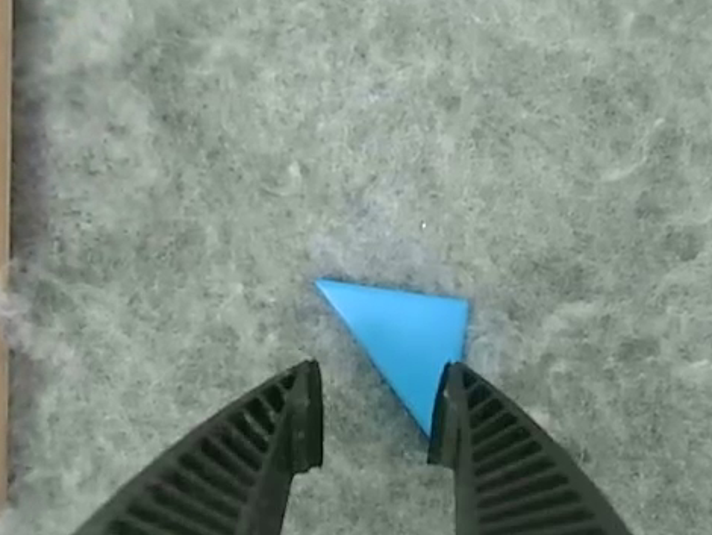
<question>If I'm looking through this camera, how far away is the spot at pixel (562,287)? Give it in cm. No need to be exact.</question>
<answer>16 centimetres.</answer>
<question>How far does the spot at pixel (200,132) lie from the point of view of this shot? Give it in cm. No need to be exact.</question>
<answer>16 centimetres.</answer>
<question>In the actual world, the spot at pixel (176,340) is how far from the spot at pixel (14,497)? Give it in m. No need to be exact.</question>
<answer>0.05 metres.</answer>
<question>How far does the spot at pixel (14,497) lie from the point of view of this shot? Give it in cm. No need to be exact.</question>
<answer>14 centimetres.</answer>
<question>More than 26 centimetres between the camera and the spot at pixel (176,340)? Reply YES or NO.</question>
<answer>NO.</answer>
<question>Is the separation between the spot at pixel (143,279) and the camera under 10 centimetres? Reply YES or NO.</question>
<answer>NO.</answer>
